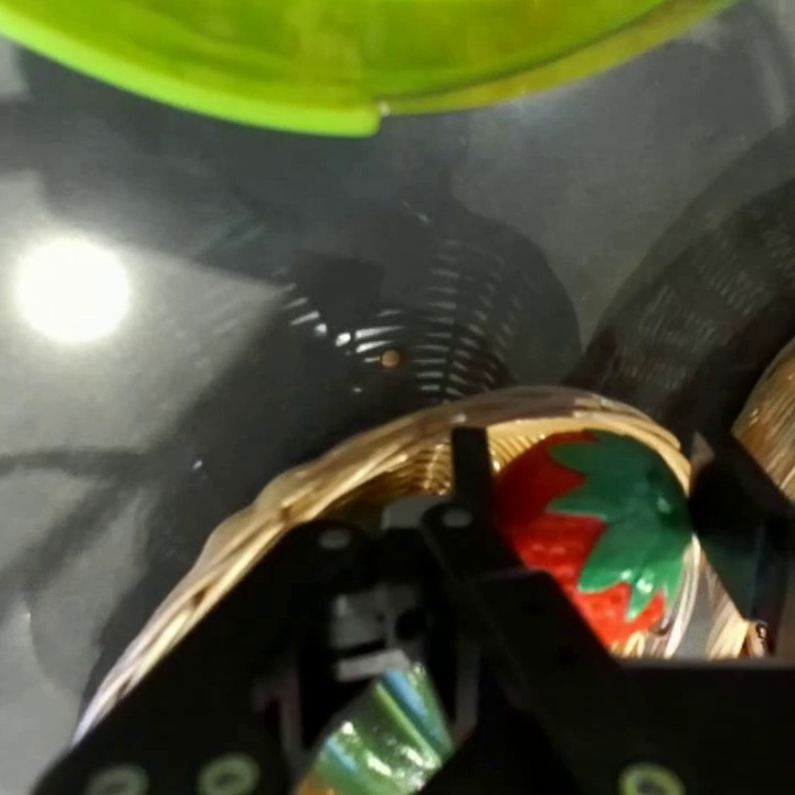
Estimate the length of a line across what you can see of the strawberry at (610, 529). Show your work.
Actual span ≈ 4.0 cm
Opposite edges: (529, 449), (676, 594)
Span in the image = √((676 − 529)² + (594 − 449)²) = 206 px
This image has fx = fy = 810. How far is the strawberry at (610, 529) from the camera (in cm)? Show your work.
Distance from the camera = focal length × actual span / span in the image = 810 × 4.0 / 206 = 15.7 cm
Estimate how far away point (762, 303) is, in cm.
28.1
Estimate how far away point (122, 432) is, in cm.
21.0
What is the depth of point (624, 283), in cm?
25.2
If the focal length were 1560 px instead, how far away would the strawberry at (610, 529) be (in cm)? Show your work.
Distance from the camera = focal length × actual span / span in the image = 1560 × 4.0 / 206 = 30.3 cm
